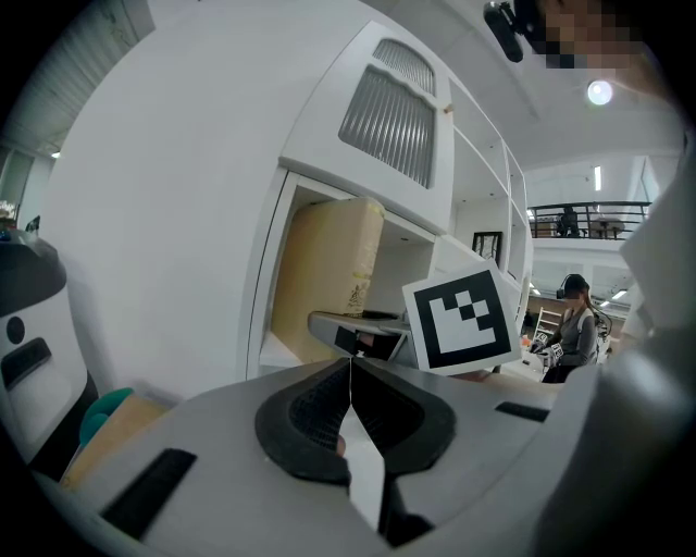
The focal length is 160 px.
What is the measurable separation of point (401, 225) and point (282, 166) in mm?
197

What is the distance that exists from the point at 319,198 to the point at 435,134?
28.8 cm

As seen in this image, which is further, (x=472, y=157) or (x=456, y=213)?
(x=456, y=213)

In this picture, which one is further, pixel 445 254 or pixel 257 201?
pixel 445 254

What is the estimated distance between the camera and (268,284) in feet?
0.62

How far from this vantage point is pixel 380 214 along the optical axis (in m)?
0.19

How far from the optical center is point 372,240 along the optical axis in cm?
18.6

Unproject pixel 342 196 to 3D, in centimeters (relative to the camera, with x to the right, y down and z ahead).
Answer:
(-1.0, -11.4, 21.4)

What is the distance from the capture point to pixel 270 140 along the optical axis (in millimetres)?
180

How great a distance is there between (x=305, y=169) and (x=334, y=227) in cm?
8.6

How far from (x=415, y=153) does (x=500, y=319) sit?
0.969 feet

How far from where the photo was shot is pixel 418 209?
0.796ft

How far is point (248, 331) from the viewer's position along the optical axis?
18.4 cm

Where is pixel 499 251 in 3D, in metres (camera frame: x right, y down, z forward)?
(0.524, -0.091, 0.451)

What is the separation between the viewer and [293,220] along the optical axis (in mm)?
256

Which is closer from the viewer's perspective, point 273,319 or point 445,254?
point 273,319

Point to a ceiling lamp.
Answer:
(600,93)

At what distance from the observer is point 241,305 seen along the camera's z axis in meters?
0.18
